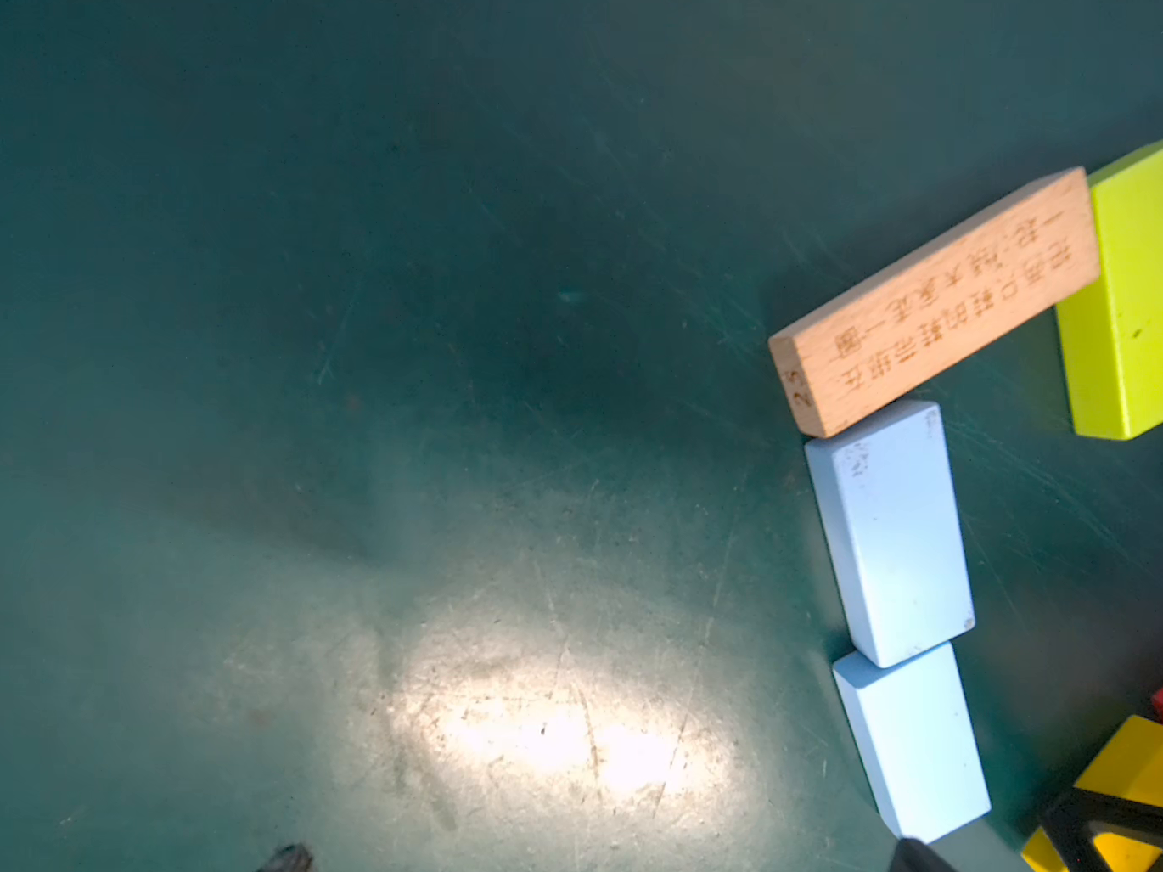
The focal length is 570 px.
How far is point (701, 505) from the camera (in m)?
0.148
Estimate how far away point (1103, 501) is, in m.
0.167
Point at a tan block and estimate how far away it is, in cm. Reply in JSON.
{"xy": [939, 300], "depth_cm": 13.0}
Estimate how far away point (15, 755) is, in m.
0.139
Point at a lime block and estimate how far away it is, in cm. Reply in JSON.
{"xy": [1146, 284], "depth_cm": 13.6}
